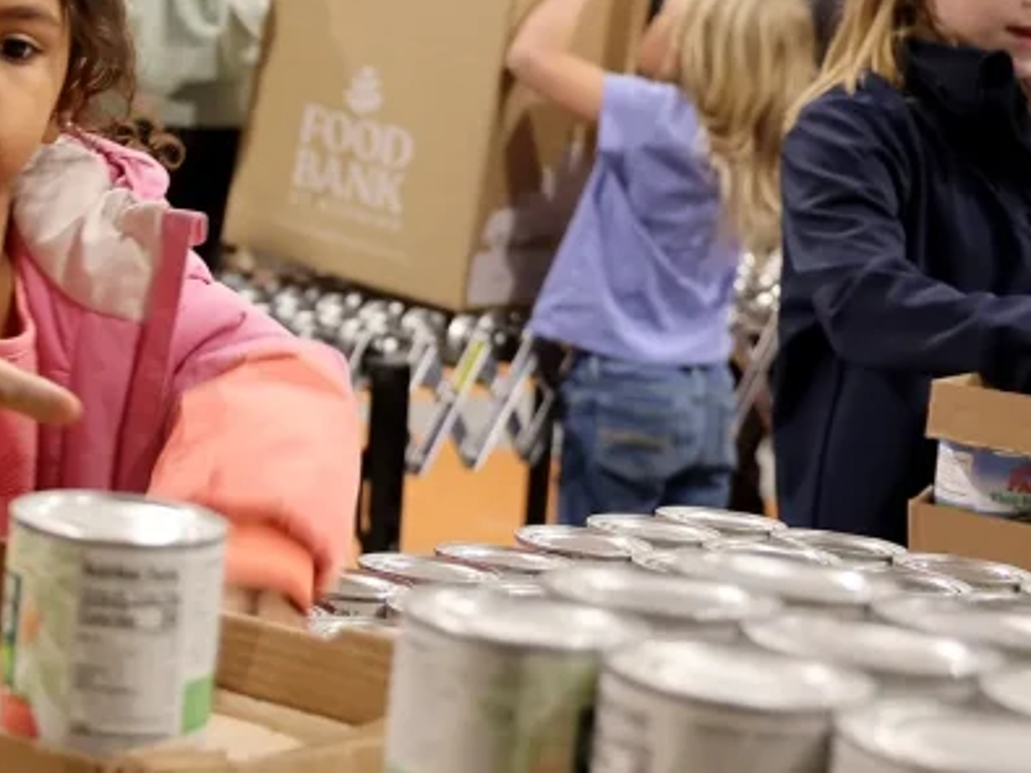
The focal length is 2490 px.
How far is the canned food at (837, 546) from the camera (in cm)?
164.2
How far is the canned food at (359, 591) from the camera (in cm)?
149.4
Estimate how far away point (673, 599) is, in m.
1.172
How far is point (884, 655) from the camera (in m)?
1.119
